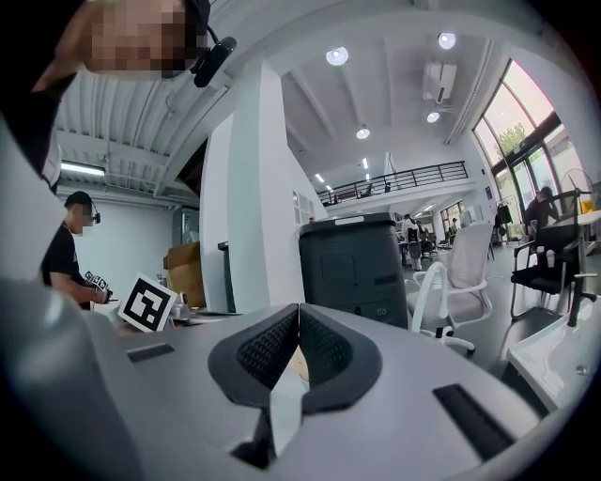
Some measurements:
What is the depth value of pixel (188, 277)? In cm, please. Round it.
I'd say 110 centimeters.
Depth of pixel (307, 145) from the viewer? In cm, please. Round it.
About 521 centimeters from the camera.
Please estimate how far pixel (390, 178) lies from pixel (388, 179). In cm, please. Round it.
Looks like 9 centimeters.
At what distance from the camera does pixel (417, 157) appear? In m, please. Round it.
About 4.21 meters from the camera.
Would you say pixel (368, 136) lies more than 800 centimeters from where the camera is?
No.
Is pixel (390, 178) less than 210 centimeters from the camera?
No.
